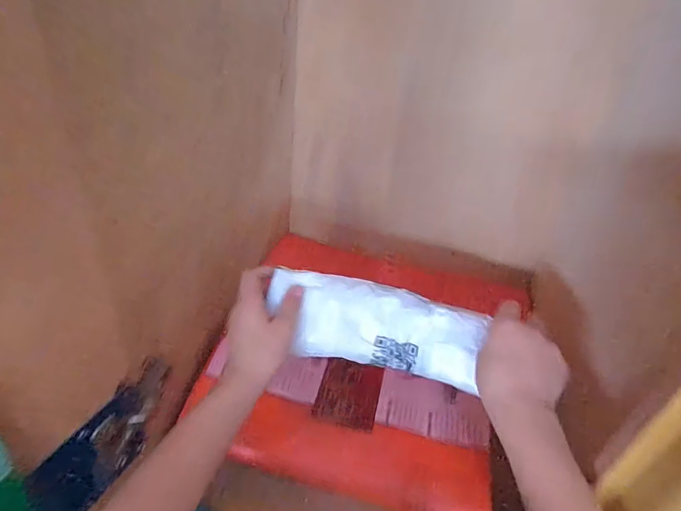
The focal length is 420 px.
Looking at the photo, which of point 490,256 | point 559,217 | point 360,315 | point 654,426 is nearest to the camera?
point 654,426

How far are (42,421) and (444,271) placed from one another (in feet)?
1.78

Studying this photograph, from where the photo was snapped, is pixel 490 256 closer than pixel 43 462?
No

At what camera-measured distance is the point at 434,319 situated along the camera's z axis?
15.05 inches

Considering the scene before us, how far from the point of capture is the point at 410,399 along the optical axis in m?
0.46

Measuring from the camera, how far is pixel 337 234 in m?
0.69

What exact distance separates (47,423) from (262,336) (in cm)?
14.8

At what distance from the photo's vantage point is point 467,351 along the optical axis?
1.248ft

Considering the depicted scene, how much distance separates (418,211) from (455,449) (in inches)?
14.49

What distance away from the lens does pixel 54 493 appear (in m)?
0.29

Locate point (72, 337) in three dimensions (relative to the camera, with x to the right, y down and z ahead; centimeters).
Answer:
(-17.4, 5.4, 27.3)

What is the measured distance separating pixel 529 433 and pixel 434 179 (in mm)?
445

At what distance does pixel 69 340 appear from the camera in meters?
0.27

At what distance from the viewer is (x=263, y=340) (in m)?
0.33

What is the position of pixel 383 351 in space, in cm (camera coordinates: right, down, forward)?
(3.9, 8.7, 38.3)

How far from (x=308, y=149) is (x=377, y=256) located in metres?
0.20

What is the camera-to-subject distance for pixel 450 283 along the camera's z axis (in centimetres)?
66.1

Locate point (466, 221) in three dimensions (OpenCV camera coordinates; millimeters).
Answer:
(199, -53, 658)

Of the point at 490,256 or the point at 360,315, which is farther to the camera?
the point at 490,256

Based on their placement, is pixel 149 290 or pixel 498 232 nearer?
pixel 149 290

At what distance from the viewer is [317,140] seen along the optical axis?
0.65 meters

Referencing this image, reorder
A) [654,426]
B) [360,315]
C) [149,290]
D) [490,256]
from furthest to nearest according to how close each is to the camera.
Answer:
[490,256] > [360,315] > [149,290] > [654,426]

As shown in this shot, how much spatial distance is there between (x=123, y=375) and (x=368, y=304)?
0.21 metres
